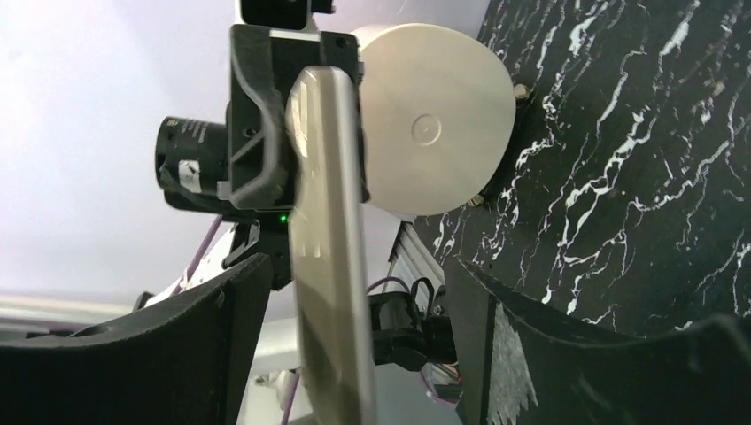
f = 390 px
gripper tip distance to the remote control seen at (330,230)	2.8 centimeters.
